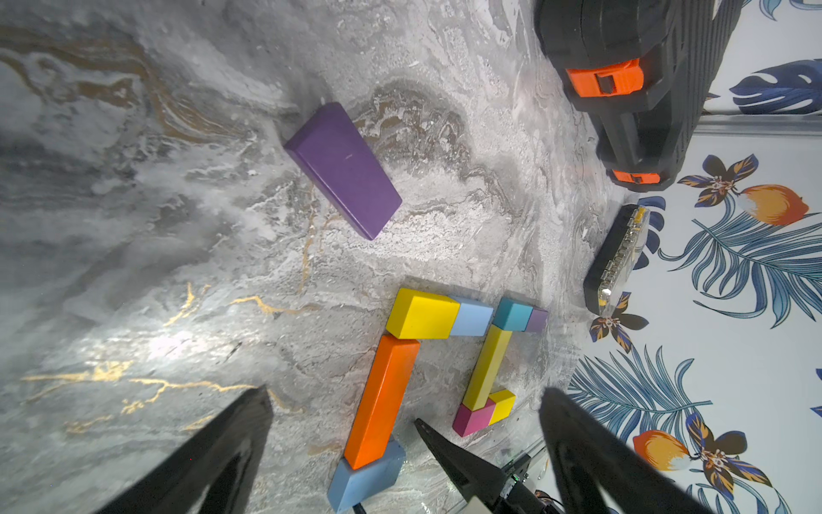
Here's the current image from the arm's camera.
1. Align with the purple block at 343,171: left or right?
left
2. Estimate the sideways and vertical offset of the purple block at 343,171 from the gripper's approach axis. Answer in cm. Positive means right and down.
(-2.9, -5.6)
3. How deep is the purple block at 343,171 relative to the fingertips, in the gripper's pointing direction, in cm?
7.1
